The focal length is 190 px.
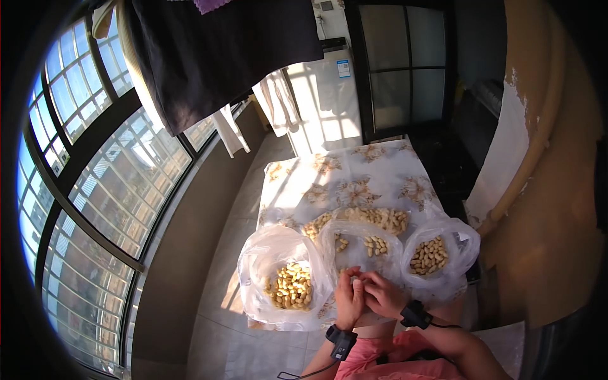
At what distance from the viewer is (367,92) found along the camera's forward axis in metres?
1.114

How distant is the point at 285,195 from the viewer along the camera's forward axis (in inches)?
26.99

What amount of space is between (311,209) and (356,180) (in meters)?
0.182

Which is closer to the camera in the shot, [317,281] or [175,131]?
[175,131]

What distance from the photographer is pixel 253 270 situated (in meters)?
0.414

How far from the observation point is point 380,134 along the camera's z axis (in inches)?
53.48

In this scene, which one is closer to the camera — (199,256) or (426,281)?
(426,281)

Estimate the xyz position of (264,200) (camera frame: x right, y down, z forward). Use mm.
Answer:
(-184, 52, 701)

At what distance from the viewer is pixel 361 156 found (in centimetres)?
72.7

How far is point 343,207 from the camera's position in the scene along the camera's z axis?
0.584m

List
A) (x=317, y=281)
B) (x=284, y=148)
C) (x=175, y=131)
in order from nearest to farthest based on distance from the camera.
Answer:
1. (x=175, y=131)
2. (x=317, y=281)
3. (x=284, y=148)

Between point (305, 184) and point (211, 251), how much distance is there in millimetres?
983

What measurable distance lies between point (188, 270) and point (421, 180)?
134.5 centimetres

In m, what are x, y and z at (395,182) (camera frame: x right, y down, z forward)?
(0.273, -0.014, 0.614)

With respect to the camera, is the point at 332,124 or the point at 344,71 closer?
the point at 344,71

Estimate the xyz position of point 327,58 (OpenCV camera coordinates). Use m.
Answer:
(0.073, -0.721, 0.921)

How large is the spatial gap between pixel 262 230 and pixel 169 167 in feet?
5.698

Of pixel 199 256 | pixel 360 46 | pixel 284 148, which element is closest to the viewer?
pixel 360 46

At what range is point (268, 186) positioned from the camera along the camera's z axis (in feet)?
2.449

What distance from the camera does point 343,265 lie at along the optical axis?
0.472 meters

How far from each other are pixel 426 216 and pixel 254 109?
75.26 inches

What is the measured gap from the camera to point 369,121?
1.283 m

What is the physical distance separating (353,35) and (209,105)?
3.273ft
